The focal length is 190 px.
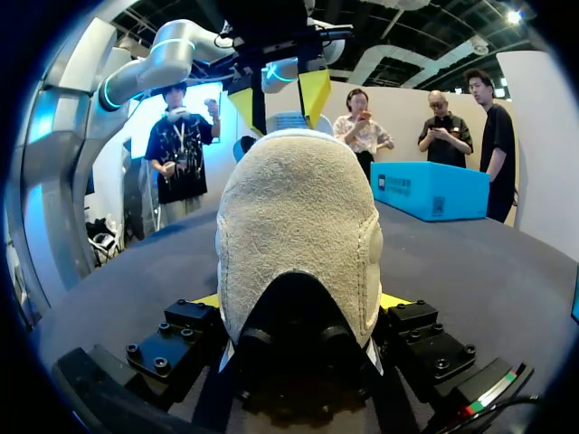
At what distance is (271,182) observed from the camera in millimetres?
61

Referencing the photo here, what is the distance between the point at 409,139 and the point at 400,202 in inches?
66.01

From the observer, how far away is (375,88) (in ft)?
5.199

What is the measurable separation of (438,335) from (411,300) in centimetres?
11.0

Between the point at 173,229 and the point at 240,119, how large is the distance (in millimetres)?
1868

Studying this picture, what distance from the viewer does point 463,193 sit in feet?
1.210

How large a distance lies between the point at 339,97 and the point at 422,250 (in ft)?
6.543

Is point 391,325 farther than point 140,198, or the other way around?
point 140,198

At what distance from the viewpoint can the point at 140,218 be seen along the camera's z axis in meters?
1.873

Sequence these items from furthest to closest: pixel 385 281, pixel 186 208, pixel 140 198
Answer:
pixel 140 198 > pixel 186 208 > pixel 385 281

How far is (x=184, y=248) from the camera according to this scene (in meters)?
0.272

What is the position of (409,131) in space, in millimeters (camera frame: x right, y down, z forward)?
(1155, -979, 1644)

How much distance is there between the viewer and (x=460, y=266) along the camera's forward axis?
0.607 ft

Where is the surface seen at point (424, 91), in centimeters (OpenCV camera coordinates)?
(140.1, -149.3, 144.5)

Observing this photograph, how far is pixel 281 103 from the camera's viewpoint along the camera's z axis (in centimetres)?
170.6

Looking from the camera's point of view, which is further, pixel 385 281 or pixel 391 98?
pixel 391 98

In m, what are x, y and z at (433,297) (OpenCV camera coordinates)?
(0.129, 0.073, 0.143)

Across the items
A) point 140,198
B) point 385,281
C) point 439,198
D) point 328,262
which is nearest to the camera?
point 328,262

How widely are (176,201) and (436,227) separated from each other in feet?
4.323

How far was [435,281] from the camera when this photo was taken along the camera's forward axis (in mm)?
166

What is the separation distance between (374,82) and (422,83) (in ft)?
4.335

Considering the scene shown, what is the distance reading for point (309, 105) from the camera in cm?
10.1

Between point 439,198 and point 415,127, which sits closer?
point 439,198
